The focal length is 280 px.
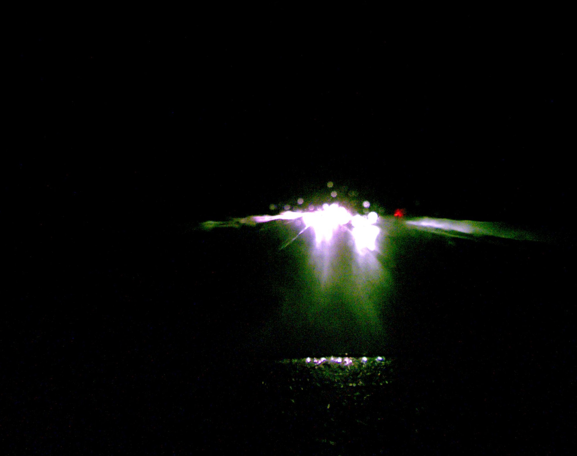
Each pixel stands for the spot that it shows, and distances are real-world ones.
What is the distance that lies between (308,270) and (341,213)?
223ft

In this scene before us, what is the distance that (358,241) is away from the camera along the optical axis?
14388 millimetres

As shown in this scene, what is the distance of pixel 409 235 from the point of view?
53.7 ft

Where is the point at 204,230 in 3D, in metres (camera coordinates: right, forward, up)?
(-6.32, 21.98, -0.18)

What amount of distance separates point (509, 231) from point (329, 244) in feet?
24.7

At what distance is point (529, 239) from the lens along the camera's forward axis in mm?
8905

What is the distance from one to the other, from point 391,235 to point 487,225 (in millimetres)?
5695

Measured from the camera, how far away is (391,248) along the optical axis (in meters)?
11.4

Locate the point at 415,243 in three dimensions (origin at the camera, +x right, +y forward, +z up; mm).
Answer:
(5880, 12450, -737)

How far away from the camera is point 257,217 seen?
37.9 metres

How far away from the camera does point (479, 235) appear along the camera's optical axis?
475 inches

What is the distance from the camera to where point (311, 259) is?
977 cm

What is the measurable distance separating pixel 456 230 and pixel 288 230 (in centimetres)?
1382

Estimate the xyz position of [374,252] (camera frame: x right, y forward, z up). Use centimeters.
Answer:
(331, 1054, -95)

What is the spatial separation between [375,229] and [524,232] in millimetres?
12849

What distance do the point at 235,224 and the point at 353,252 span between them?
20.2 meters

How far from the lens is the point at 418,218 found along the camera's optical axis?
2069cm

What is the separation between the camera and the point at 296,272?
7.74 meters
